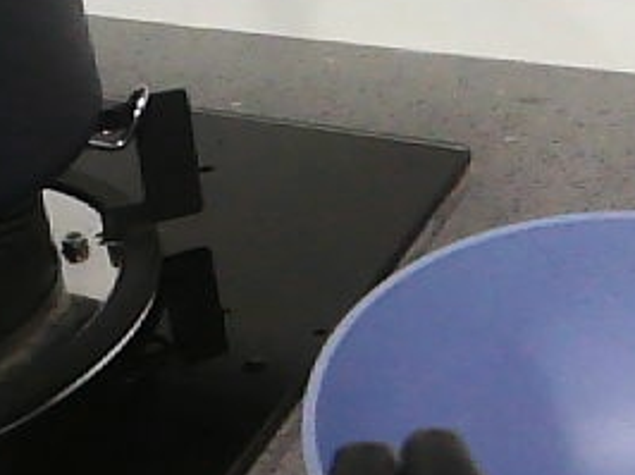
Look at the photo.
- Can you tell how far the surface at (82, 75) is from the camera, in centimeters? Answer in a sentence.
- The surface at (82, 75) has a depth from the camera of 36cm.
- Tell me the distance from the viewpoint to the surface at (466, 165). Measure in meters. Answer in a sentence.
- Seen from the camera, the surface at (466, 165) lies at a depth of 0.47m.
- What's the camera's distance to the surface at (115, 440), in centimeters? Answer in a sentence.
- The distance from the camera to the surface at (115, 440) is 35cm.
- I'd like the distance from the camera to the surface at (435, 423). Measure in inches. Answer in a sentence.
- Measured from the camera, the surface at (435, 423) is 11in away.
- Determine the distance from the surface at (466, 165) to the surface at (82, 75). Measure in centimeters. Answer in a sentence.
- The surface at (466, 165) and the surface at (82, 75) sit about 17cm from each other.
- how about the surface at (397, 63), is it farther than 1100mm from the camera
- nope
